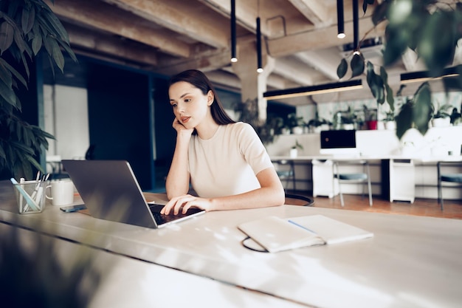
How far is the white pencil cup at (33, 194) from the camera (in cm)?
119.9
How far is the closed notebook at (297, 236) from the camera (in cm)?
77.4
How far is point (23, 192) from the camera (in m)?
1.183
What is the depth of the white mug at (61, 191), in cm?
135.9
